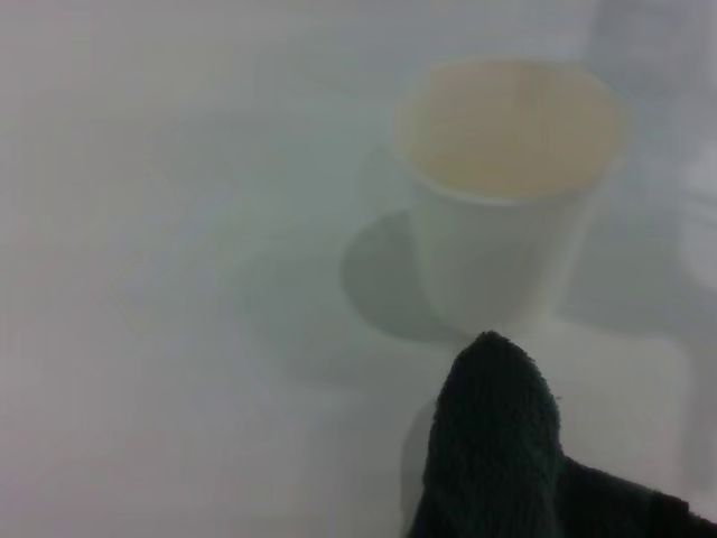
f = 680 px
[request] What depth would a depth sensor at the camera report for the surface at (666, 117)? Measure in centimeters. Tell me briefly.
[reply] Around 32.9cm.
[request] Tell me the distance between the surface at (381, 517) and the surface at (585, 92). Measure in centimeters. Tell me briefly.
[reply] Best guess: 14.7cm.
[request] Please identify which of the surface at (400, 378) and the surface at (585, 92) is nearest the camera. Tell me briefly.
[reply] The surface at (585, 92), it seems.
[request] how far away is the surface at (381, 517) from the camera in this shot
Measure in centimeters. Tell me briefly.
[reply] It's roughly 21.5cm from the lens.
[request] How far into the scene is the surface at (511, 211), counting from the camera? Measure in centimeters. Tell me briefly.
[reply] 18.8cm or so.
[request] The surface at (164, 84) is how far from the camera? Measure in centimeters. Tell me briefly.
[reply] It's roughly 37.2cm from the lens.
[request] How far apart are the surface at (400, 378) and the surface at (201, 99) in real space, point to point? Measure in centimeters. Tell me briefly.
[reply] That's roughly 19.9cm.
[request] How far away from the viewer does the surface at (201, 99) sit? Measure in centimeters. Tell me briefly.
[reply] 36.2cm from the camera.
